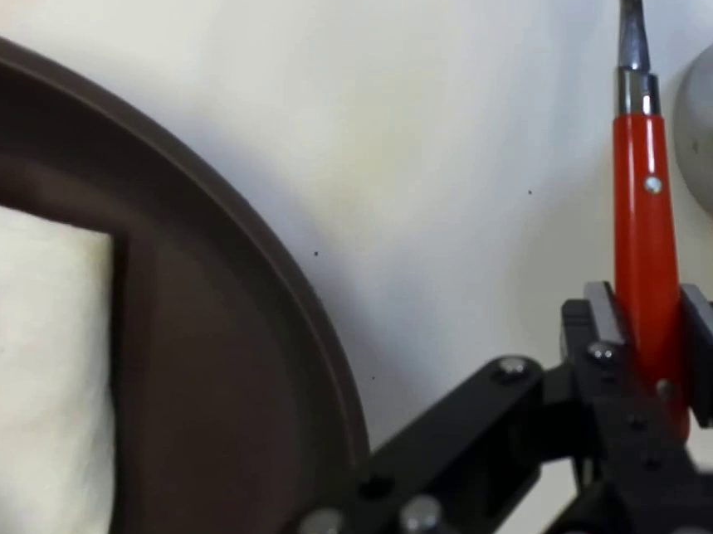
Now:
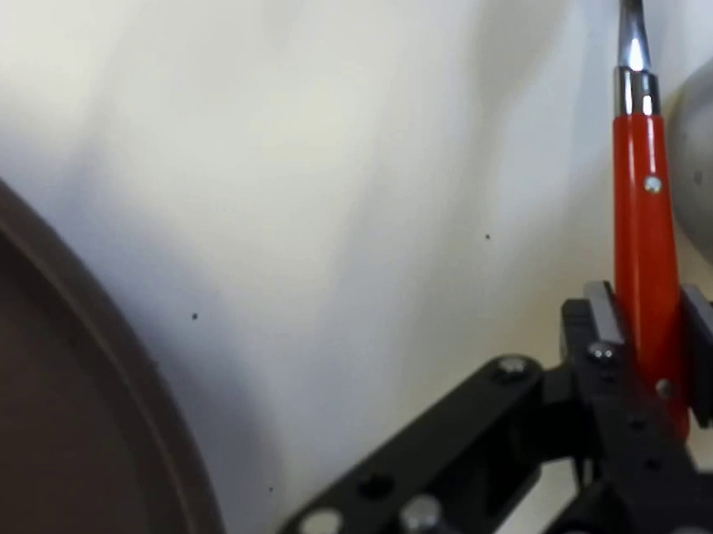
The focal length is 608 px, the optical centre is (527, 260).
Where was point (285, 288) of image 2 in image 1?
[380, 231]
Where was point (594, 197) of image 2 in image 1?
hidden
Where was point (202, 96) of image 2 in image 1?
[315, 86]
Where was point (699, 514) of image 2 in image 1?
on the gripper
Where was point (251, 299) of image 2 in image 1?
[356, 239]
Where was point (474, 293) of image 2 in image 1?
[521, 234]
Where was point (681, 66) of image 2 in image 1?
[690, 48]
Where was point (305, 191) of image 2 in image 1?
[393, 157]
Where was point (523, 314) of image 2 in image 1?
[558, 251]
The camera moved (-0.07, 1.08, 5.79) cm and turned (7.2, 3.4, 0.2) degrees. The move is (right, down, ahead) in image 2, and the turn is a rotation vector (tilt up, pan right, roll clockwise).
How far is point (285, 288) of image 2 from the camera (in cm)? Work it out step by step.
In image 1: (380, 231)
Lens distortion: small
With the camera's turn undone = (380, 231) rotated by (-7.2, -3.4, -0.2) degrees = (341, 308)
Parallax in x = 341 - 285 = 56 px
Pixels from centre = 341 - 527 = -186 px
Depth = (focal length * move right - pixels from centre * move ahead) / parallax = (608 * (-0.07) - (-186) * 5.79) / 56 = (-42.56 - (-1076.94)) / 56 = 1034.38 / 56 = 18.5 cm
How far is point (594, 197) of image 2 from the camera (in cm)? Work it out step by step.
In image 1: hidden, so can't triangulate
Depth: about 20.8 cm
